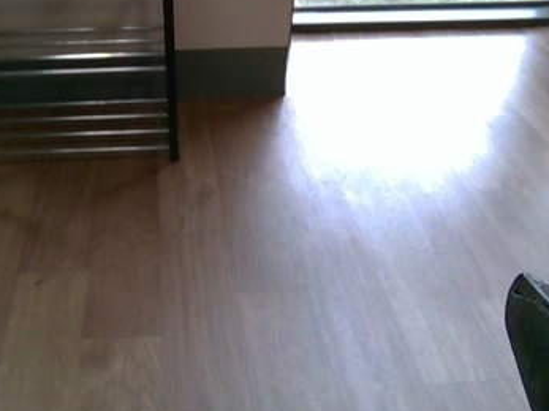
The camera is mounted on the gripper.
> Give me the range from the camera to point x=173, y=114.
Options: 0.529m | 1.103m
1.103m
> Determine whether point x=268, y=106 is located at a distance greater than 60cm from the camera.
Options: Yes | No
Yes
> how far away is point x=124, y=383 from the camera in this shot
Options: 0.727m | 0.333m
0.727m
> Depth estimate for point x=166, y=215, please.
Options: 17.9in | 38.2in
38.2in
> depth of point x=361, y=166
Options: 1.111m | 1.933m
1.111m
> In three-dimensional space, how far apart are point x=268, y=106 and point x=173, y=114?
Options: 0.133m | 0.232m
0.232m
